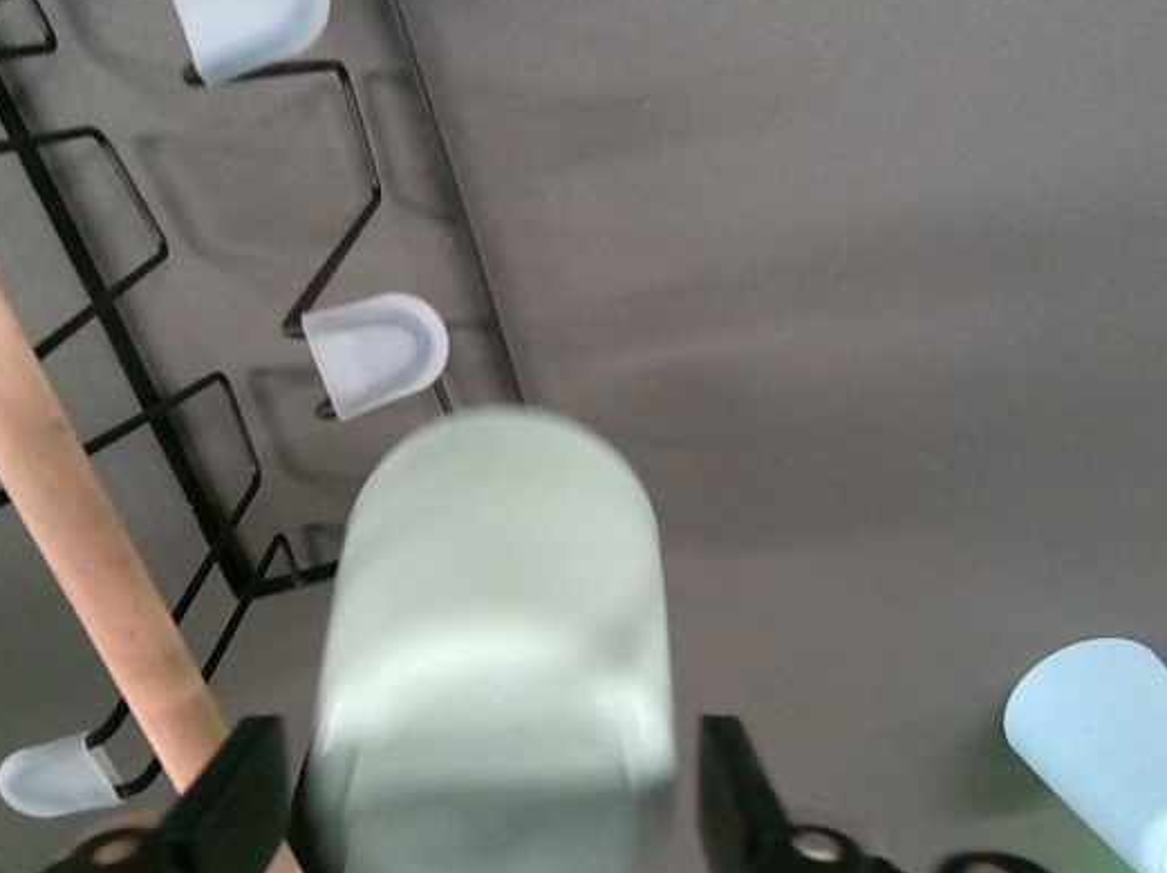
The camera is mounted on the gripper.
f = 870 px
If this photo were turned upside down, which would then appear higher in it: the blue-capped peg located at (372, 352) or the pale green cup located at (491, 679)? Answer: the pale green cup
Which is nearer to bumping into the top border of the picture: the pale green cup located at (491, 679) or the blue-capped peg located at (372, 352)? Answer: the blue-capped peg
